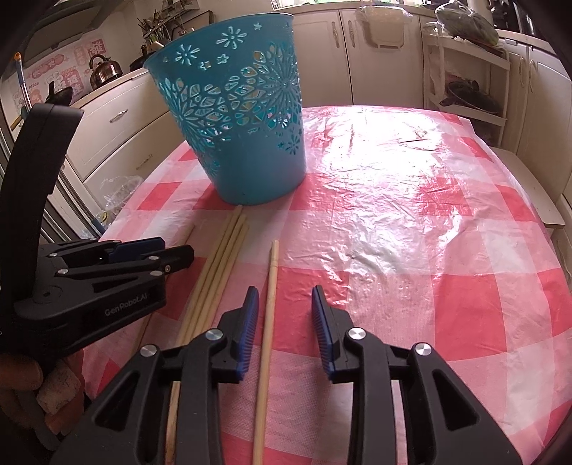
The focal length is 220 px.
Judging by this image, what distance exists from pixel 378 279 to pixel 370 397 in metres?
0.089

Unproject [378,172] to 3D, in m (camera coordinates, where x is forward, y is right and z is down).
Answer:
(0.198, 0.092, -0.066)

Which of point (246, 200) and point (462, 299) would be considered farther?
point (246, 200)

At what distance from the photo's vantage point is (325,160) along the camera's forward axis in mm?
230

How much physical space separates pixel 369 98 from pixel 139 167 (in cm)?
129.6

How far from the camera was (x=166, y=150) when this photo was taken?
118.9 centimetres

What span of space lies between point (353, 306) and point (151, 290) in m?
0.109

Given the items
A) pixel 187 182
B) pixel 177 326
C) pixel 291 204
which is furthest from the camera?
pixel 187 182

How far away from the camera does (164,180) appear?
28.5cm

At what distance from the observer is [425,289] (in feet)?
0.374

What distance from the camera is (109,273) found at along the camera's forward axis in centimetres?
8.7

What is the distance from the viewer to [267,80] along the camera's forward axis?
0.121 m

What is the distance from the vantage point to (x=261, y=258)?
16.0 centimetres

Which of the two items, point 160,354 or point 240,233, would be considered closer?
point 160,354

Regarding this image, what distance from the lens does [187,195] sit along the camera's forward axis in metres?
0.243

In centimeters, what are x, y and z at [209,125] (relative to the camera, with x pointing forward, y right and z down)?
(13.6, -5.5, -8.2)

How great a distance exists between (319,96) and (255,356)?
1.161 meters

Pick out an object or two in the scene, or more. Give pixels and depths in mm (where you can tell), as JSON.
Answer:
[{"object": "kettle", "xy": [105, 70]}, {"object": "white shelf rack", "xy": [477, 112]}, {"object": "basket", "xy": [250, 143], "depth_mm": 153}]
